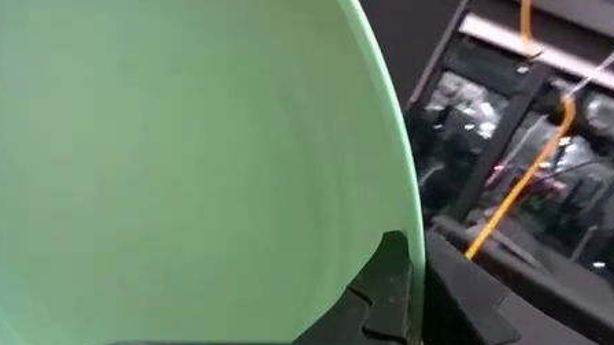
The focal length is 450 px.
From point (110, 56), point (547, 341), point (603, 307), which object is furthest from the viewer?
point (603, 307)

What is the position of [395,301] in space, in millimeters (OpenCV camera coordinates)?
(14, 20, 67)

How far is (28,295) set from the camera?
0.558 feet

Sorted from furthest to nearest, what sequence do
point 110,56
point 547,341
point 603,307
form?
point 603,307 > point 110,56 > point 547,341

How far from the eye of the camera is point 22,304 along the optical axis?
17.0 cm

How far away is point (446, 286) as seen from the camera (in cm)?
7.2

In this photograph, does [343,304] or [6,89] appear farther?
[6,89]

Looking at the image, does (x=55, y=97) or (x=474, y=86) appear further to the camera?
(x=474, y=86)

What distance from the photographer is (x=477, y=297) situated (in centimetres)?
6.6

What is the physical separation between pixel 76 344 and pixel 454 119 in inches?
132.45

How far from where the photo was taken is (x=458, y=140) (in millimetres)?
3246

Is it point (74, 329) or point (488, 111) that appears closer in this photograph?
point (74, 329)

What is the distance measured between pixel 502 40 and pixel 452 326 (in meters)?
3.507

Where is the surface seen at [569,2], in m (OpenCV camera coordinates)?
(1.806, -1.180, 2.844)

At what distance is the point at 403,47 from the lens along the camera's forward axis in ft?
11.054

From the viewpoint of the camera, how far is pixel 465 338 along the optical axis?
63 millimetres

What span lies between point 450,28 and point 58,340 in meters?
3.474

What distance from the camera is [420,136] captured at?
336.6cm

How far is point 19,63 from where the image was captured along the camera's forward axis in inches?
5.81

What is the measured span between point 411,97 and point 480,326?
341.3cm

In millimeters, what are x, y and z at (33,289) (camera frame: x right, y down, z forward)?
(-97, 42, 170)

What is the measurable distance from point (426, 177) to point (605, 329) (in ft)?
8.378
